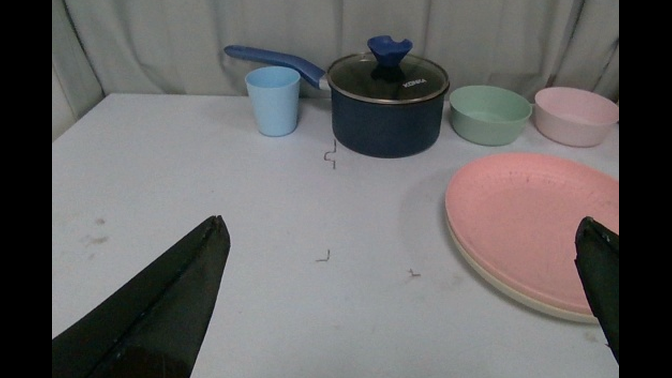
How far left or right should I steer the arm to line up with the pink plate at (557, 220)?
Right by 8.5 inches
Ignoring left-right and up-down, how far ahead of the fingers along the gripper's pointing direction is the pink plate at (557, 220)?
10.9 inches
